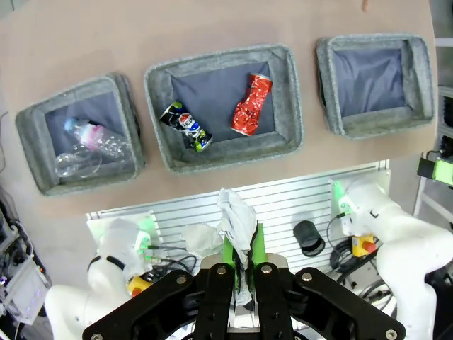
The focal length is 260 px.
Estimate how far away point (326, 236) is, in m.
0.873
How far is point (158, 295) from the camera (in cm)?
9.2
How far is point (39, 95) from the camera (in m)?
0.493
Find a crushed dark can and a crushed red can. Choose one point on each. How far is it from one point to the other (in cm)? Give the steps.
Crushed dark can: pixel (177, 117), depth ≈ 49.1 cm
Crushed red can: pixel (245, 117), depth ≈ 50.9 cm
Gap in the image plane ≈ 13.6 cm
Depth gap = 50.9 - 49.1 = 1.8 cm
Total distance = sqrt(gap in the image plane^2 + depth gap^2) = sqrt(13.6^2 + 1.8^2) = 13.7 cm
